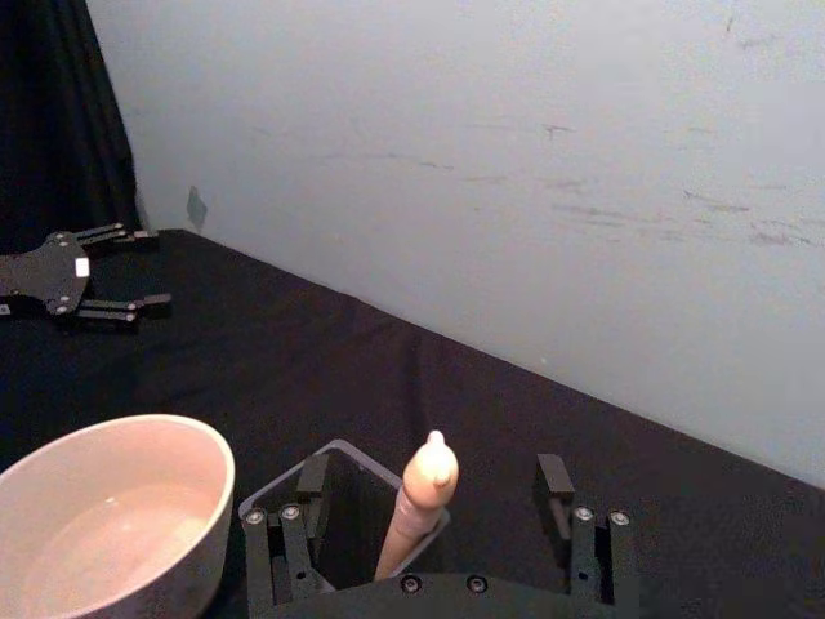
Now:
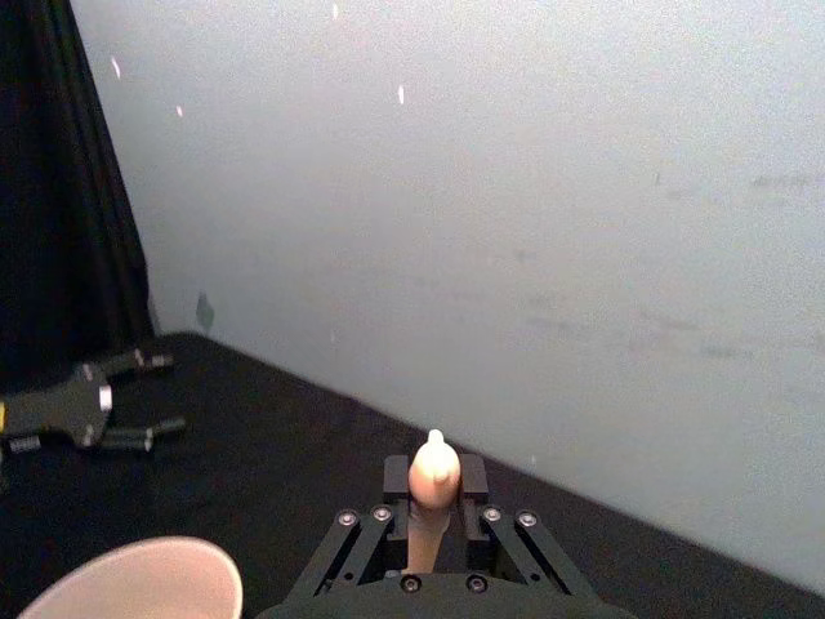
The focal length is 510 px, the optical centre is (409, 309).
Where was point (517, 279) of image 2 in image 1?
[543, 157]
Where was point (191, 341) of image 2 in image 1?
[181, 235]
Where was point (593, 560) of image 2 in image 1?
[604, 457]
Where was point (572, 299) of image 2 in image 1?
[605, 180]
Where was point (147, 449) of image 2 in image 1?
[129, 320]
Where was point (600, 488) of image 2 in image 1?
[612, 389]
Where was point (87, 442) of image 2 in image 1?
[61, 310]
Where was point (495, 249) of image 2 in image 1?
[521, 123]
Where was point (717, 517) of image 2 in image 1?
[737, 419]
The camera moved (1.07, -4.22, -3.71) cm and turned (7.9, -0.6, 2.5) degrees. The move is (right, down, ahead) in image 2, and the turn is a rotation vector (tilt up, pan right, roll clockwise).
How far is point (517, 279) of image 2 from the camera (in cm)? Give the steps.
Same point in image 1: (543, 157)
Lens distortion: small
Without the rotation = (543, 157) rotated by (-7.9, 0.6, -2.5) degrees = (539, 225)
Parallax in y = 225 - 279 = -54 px
Pixels from centre = 225 - 309 = -84 px
Depth = (focal length * move down - pixels from centre * move ahead) / parallax = (510 * (-4.22) - (-84) * (-3.71)) / (-54) = (-2152.2 - 311.64) / (-54) = -2463.84 / (-54) = 45.6 cm
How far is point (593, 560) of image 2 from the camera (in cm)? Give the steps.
Same point in image 1: (604, 457)
Lens distortion: small
Without the rotation = (604, 457) rotated by (-7.9, 0.6, -2.5) degrees = (628, 528)
Parallax in x = 628 - 593 = 35 px
Pixels from centre = 628 - 409 = 219 px
Depth = (focal length * move right - pixels from centre * move ahead) / parallax = (510 * 1.07 - 219 * (-3.71)) / 35 = (545.7 - (-812.49)) / 35 = 1358.19 / 35 = 38.8 cm
